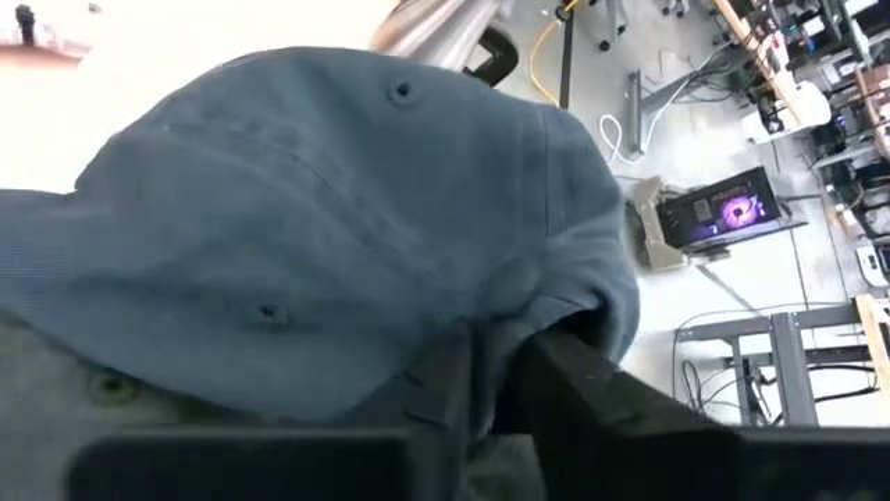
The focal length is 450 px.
| required vertical fingertip shift to the blue hat at x=341, y=201, wrist frame | Up: 28 millimetres |
| end effector lateral offset to the blue hat at x=341, y=201 | Left: 37 millimetres |
| the blue hat at x=341, y=201 depth along approach from the gripper tips | 16 millimetres |
